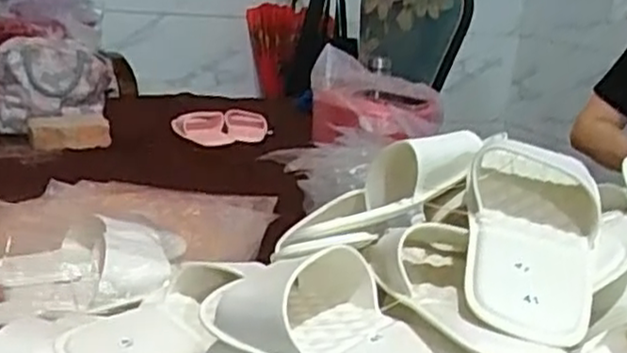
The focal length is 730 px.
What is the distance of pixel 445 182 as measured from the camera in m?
0.63

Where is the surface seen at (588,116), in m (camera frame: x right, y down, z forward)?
(0.623, -0.136, 1.645)

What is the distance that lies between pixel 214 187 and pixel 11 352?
26.62 inches

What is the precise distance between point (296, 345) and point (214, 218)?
0.68 meters

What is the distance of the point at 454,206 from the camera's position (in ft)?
2.06

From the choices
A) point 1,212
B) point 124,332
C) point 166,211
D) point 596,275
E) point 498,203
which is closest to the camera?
point 596,275

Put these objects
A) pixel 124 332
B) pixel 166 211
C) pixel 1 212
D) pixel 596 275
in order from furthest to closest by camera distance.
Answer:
1. pixel 166 211
2. pixel 1 212
3. pixel 124 332
4. pixel 596 275

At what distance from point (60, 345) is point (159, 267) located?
0.916 feet

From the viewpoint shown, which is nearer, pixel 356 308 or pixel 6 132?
pixel 356 308

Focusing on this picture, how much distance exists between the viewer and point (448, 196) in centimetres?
63.3

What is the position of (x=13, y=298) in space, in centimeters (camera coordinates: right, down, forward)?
(-33.3, 13.6, 81.0)

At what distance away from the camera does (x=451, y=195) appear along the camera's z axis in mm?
634

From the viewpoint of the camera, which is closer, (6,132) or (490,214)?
(490,214)

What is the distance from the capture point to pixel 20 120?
1.54 m

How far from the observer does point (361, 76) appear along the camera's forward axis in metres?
1.86

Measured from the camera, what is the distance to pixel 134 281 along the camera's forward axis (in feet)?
2.67

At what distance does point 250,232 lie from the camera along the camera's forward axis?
1.12 metres

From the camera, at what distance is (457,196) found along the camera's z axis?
0.63 m

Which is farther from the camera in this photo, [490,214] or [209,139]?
[209,139]

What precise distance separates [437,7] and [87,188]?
60.30 inches

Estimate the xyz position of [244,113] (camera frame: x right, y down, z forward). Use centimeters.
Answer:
(-16.3, -14.9, 172.5)

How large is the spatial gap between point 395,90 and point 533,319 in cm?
149.7

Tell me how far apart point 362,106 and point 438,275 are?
1043 millimetres
